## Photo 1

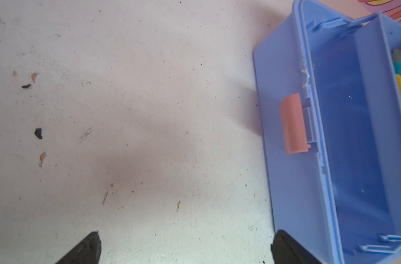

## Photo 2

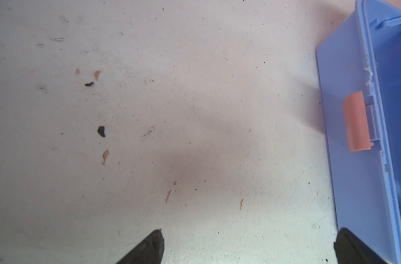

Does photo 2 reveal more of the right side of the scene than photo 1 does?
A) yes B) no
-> B
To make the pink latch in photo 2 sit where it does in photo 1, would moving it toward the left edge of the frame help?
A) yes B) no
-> A
